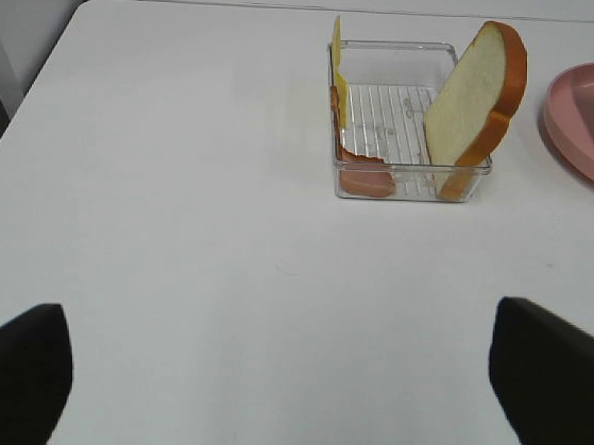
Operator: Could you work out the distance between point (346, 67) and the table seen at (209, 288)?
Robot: The distance is about 30 cm.
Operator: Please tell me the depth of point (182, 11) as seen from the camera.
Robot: The depth is 66 cm.
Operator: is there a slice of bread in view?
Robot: yes, there is
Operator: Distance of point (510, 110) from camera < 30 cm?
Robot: No.
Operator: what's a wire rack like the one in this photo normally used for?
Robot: holding or organizing things
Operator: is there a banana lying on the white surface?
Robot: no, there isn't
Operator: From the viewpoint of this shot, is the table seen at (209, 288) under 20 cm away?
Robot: No.
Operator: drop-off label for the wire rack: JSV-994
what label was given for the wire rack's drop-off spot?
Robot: the wire rack's drop-off label is JSV-994.
